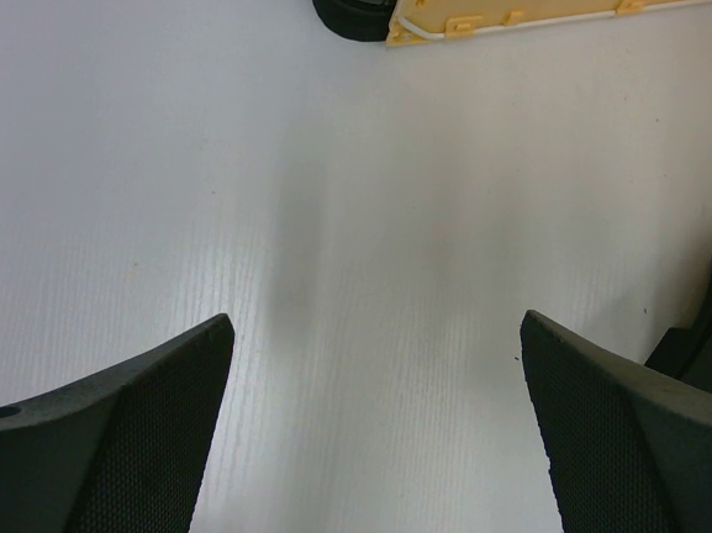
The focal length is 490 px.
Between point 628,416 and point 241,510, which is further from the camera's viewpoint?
point 241,510

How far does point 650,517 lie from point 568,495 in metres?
0.036

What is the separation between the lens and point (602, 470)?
0.301ft

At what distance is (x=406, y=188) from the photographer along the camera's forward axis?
0.313m

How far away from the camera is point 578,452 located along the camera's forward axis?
0.104 metres

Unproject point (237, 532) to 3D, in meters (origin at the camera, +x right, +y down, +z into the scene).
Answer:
(-0.072, 0.162, 0.297)

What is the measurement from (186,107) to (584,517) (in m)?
0.292

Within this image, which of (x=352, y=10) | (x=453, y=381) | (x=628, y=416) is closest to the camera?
(x=628, y=416)

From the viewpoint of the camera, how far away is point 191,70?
11.80 inches

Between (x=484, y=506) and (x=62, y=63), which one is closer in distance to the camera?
(x=62, y=63)

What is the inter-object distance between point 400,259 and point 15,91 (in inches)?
9.79

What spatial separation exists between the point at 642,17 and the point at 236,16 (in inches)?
11.23

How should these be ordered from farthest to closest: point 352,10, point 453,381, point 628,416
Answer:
point 453,381 > point 352,10 > point 628,416

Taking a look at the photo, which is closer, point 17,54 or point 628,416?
point 628,416

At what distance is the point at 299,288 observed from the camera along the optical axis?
304 millimetres

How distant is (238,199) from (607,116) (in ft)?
0.853

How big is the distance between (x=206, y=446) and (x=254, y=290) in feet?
0.589

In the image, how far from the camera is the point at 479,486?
0.315 m

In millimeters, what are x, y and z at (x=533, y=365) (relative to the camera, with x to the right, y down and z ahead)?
(50, 28, 134)

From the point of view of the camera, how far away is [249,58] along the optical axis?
0.997 feet

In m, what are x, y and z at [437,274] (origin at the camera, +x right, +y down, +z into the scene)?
(0.053, 0.005, 0.314)

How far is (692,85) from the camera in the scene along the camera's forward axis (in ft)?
1.114

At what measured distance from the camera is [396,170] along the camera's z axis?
1.026 feet
